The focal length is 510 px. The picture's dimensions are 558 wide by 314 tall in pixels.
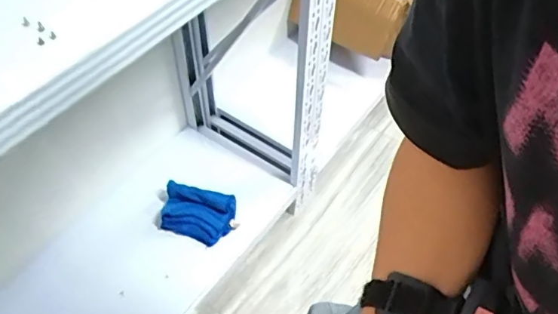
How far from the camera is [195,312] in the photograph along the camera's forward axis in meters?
1.241

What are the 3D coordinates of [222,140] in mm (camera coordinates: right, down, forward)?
(-174, -50, 1572)

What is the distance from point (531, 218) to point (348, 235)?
1143 mm

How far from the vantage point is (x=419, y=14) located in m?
0.356

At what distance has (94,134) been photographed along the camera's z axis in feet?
4.040

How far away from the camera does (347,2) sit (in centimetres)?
154.5

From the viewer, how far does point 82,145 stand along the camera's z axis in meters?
1.220

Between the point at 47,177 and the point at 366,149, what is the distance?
95.7 cm

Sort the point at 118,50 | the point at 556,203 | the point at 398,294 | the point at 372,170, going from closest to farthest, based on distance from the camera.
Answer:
1. the point at 556,203
2. the point at 398,294
3. the point at 118,50
4. the point at 372,170

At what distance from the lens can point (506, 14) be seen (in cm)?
26.0

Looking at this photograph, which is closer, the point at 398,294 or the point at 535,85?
the point at 535,85

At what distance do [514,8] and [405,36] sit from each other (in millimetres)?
132

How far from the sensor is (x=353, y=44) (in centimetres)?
153.0

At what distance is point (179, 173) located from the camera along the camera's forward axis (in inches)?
60.73

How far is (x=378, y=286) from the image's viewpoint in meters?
0.370

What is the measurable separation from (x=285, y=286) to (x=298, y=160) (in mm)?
337

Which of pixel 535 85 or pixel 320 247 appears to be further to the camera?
pixel 320 247

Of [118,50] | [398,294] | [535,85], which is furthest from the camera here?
[118,50]

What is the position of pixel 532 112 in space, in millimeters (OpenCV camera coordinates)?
(132, -23, 265)

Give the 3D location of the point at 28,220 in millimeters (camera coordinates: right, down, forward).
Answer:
(-620, 157, 1251)

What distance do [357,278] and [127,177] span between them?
0.688 m

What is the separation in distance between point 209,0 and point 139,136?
2.483ft

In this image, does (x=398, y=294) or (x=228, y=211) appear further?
(x=228, y=211)
